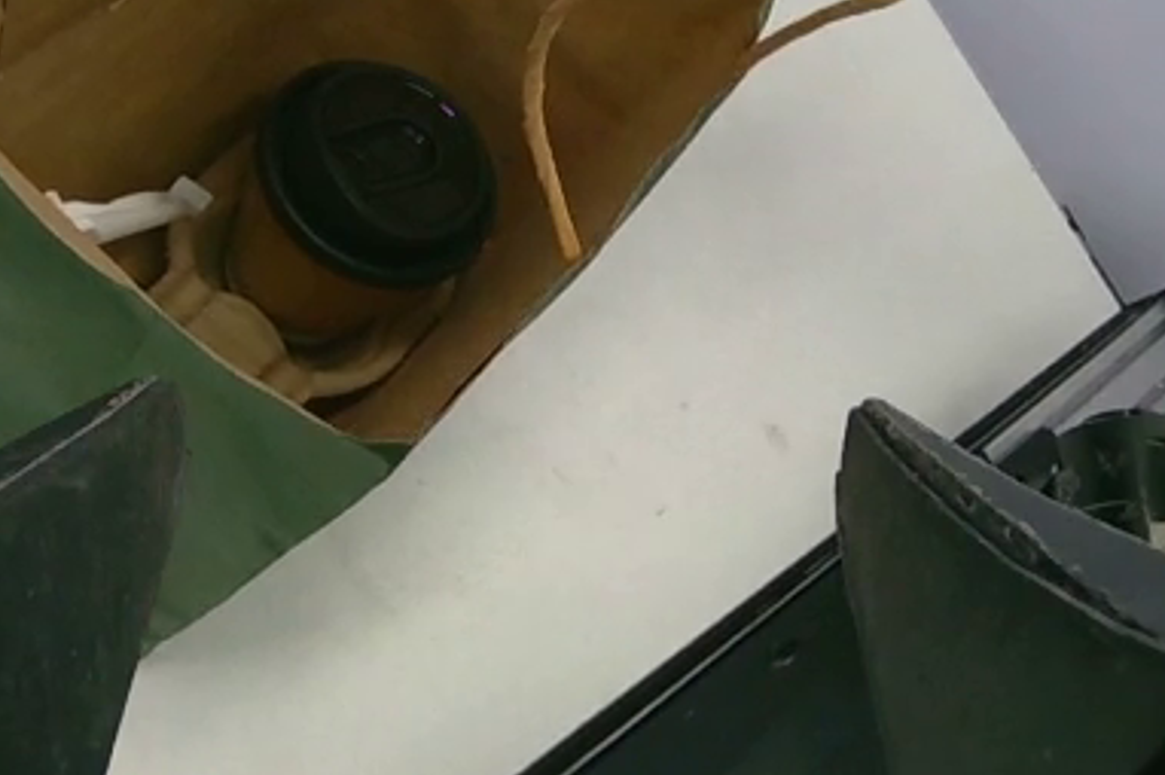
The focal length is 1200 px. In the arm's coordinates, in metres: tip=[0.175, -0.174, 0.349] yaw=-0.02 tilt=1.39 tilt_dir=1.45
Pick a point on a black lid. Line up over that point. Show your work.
Black lid: pixel (379, 181)
Going straight down, the gripper lands at: (65, 716)
Error right in the picture ≈ 0.049 m
Error up in the picture ≈ 0.159 m
Picture right, in the arm's axes = (cos(yaw), sin(yaw)) = (cos(-0.02), sin(-0.02)) = (1.000, -0.020)
Picture up, in the arm's axes = (-sin(yaw), cos(yaw)) = (0.020, 1.000)
Move = error right × picture right + error up × picture up = 0.049 × (1.000, -0.020) + 0.159 × (0.020, 1.000) = (0.052, 0.158) m
Goal = tip + move = (0.175, -0.174) + (0.052, 0.158) = (0.227, -0.016) m
Length of the move = √(0.052² + 0.158²) = 0.166 m
Lined up before moving (within 0.02 m)? 0.166 ≥ 0.02, so no
